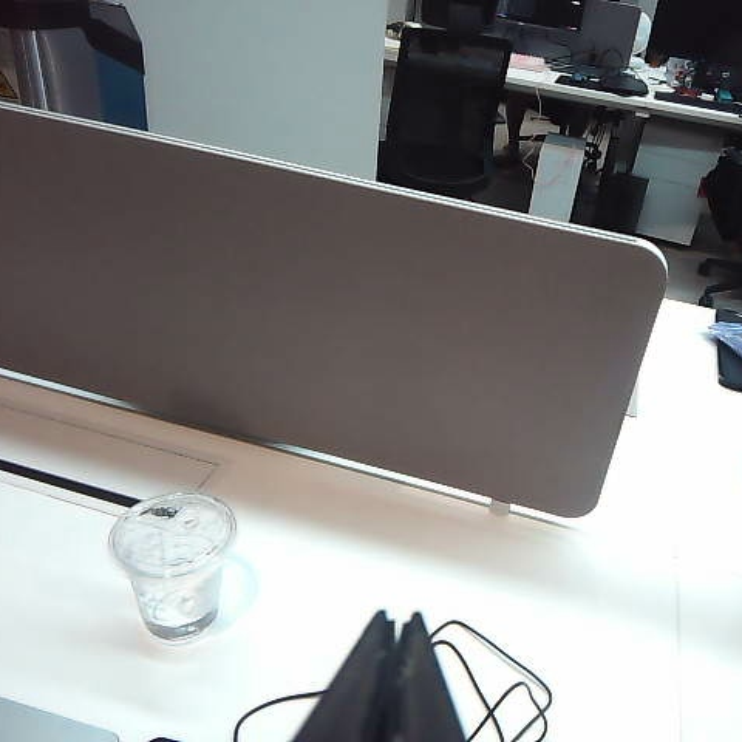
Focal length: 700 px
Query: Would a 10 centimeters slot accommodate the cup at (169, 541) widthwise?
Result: yes
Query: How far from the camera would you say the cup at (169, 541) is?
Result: From the viewpoint of this photo, the cup at (169, 541) is 56.2 centimeters away.
